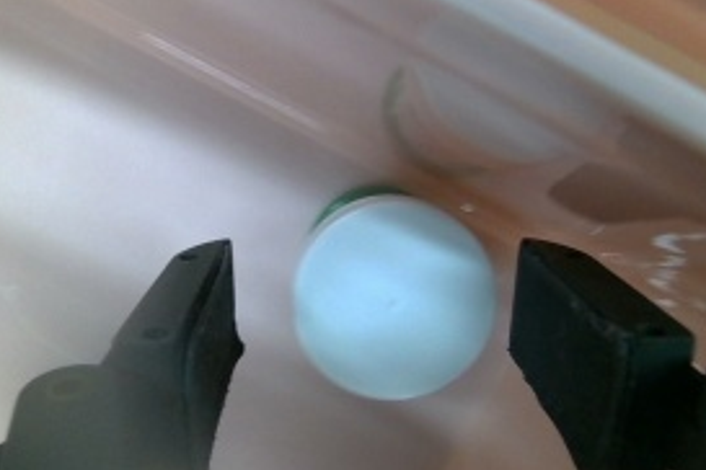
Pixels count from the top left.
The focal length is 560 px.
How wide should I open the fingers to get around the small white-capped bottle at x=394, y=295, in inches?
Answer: Just about 1.5 in.
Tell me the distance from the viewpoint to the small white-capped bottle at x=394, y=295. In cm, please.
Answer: The camera is 10.6 cm from the small white-capped bottle at x=394, y=295.
